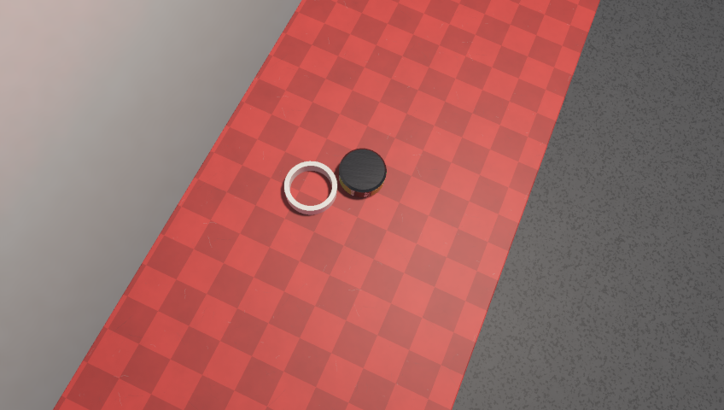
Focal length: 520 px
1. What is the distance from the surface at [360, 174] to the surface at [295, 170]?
11.6 cm
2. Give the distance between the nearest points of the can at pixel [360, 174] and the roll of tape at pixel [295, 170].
0.7 cm
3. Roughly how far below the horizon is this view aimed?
71°
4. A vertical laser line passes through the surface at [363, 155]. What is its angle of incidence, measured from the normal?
0°
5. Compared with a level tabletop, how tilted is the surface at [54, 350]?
90°
